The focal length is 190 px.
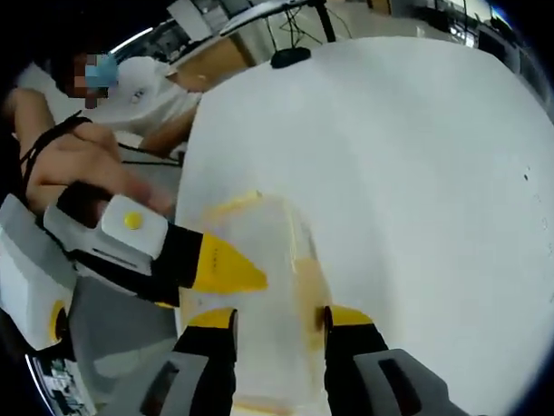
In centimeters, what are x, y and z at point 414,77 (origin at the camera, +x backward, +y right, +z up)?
(-22.3, 25.5, 24.9)

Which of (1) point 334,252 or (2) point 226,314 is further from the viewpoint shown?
(1) point 334,252

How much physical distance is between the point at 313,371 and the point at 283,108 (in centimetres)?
36.8

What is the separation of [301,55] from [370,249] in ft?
1.422

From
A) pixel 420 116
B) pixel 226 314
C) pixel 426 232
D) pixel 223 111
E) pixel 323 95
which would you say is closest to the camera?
pixel 226 314

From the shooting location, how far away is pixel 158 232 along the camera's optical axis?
7.5 centimetres

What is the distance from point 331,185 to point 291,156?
70mm

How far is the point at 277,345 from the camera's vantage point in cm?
16.3

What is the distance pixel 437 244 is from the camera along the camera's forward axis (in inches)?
5.54

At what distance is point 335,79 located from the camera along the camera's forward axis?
0.281 metres

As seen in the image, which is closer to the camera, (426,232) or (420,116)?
(426,232)

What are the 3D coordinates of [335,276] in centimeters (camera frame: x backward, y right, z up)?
(-17.3, 5.7, -6.7)

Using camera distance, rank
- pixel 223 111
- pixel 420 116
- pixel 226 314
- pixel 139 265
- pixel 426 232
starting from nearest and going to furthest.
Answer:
pixel 139 265
pixel 226 314
pixel 426 232
pixel 420 116
pixel 223 111

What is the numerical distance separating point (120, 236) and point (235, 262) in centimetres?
6.1

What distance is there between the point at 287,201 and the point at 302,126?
119mm

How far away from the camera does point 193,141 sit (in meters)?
0.361

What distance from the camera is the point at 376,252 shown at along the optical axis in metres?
0.165

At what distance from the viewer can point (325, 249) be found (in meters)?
0.186

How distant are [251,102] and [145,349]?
1.566 feet

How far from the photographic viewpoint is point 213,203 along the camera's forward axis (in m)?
0.267

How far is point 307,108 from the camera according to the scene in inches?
10.69

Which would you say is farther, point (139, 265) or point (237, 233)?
point (237, 233)

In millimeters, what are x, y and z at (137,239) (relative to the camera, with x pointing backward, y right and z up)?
(-66, -61, -13)
